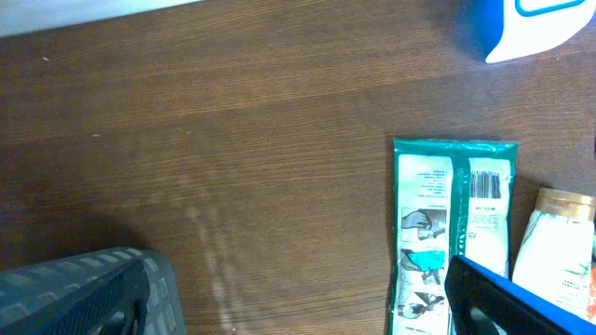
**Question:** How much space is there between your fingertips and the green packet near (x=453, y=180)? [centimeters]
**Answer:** ~30.8 centimeters.

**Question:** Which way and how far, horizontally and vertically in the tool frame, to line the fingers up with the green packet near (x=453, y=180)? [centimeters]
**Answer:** Right by 17.8 centimeters, then down by 9.2 centimeters.

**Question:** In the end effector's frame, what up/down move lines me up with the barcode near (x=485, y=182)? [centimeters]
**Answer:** Down by 9.4 centimeters.

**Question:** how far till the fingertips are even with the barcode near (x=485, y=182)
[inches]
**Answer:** ~9.1 inches.

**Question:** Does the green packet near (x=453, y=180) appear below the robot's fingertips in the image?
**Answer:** No.

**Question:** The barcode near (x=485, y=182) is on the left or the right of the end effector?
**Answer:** Right.

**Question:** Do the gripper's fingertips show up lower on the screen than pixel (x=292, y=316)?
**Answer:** No.

